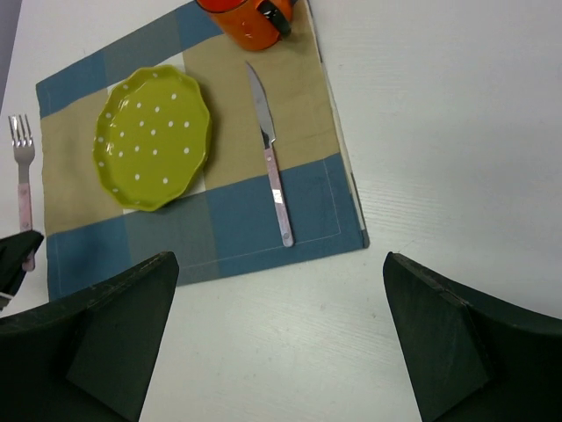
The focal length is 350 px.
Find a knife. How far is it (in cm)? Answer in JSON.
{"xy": [260, 101], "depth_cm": 41.3}
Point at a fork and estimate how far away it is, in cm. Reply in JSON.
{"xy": [22, 138], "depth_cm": 42.1}
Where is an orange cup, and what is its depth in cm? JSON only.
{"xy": [256, 24], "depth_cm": 36.9}
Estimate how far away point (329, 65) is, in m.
0.387
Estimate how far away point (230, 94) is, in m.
0.430
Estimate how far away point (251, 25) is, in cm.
36.7
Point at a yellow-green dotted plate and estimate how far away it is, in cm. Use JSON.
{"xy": [153, 129], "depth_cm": 46.5}
